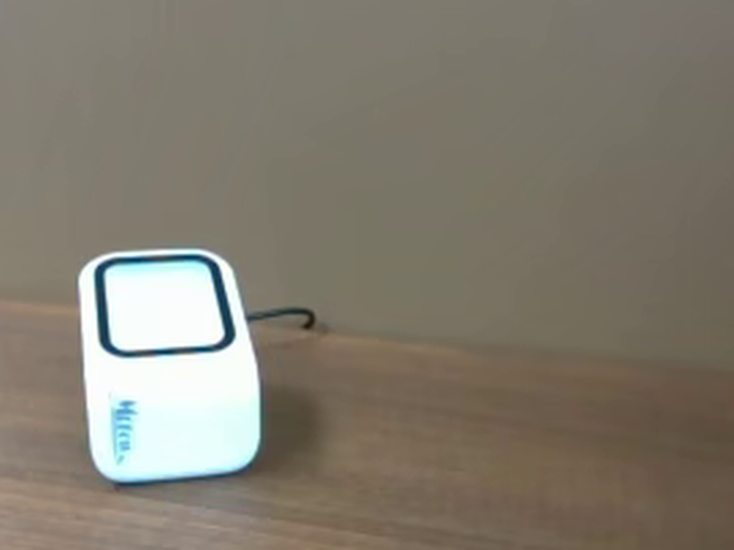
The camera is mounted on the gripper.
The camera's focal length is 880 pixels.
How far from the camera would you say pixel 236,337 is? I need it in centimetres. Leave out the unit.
48.0
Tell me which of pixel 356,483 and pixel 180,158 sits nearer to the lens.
pixel 356,483
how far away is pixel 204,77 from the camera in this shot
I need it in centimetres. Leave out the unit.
60.6
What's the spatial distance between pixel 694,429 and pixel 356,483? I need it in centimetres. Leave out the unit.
22.2
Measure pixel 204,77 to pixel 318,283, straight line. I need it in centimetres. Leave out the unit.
16.5
